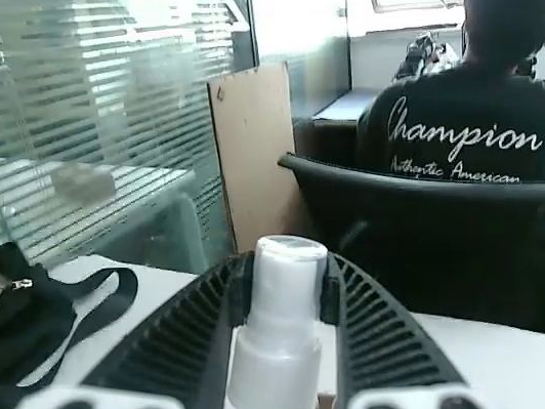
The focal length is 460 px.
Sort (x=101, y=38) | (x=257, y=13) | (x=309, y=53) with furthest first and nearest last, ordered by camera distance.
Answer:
(x=309, y=53) → (x=257, y=13) → (x=101, y=38)

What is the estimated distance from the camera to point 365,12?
2.079 metres

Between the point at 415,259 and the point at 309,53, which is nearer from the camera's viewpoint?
the point at 415,259

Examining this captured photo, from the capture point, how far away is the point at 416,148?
87.5 centimetres

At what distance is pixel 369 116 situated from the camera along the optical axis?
3.138 feet

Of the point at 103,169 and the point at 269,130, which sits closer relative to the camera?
the point at 103,169

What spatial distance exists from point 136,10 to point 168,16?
0.102 metres

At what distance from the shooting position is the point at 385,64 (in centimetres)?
211.8

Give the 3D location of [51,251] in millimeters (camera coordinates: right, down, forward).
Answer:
(-439, 93, 957)

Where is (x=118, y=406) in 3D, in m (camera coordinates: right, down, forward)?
(-0.024, 0.031, 0.075)

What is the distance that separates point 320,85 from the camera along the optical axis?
188.8 cm

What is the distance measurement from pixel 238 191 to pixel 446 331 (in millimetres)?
944

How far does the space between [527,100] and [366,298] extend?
819mm

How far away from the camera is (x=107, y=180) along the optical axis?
1053 mm

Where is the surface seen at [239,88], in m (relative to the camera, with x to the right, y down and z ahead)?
(-0.099, -0.346, 1.379)

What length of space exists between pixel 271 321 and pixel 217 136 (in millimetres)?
1221

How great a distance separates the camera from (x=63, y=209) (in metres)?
0.968

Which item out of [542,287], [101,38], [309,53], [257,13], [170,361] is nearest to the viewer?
[170,361]

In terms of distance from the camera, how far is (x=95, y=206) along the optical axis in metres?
1.035

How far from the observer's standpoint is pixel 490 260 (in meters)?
0.733

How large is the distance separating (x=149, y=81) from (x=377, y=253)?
678 mm

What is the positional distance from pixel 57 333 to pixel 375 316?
0.583m
